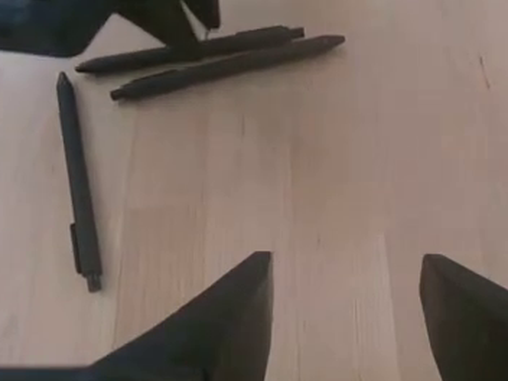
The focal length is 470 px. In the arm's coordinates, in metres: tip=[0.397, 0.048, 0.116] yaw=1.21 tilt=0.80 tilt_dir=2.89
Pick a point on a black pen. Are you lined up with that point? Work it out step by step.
Black pen: pixel (82, 230)
Going straight down, the gripper lands at: (354, 360)
Offset right in the image ~ -0.144 m
Offset up in the image ~ 0.068 m
Image right, in the arm's axes = (cos(yaw), sin(yaw)) = (cos(1.21), sin(1.21)) = (0.353, 0.936)
Image up, in the arm's axes = (-sin(yaw), cos(yaw)) = (-0.936, 0.353)
Move = offset right * image right + offset up * image up = -0.144 * (0.353, 0.936) + 0.068 * (-0.936, 0.353) = (-0.114, -0.111) m
New position = tip + move = (0.397, 0.048) + (-0.114, -0.111) = (0.283, -0.063) m
Length of the move = sqrt((-0.114)**2 + (-0.111)**2) = 0.159 m
Lined up (within 0.02 m)? 0.159 >= 0.02, so no
